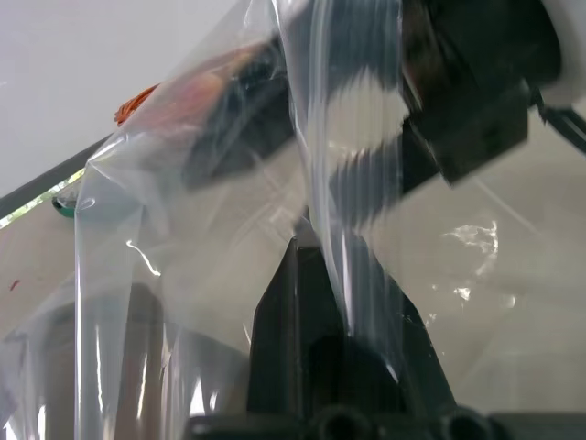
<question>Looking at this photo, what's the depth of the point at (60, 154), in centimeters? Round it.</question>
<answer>65 cm.</answer>
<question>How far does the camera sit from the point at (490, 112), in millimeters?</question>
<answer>92 mm.</answer>
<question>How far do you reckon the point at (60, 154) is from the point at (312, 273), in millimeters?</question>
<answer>724 mm.</answer>
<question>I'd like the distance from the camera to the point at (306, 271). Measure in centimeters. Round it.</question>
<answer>7 cm.</answer>
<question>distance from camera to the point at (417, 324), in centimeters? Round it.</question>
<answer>7 cm.</answer>
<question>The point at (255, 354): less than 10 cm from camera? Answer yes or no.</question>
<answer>Yes.</answer>
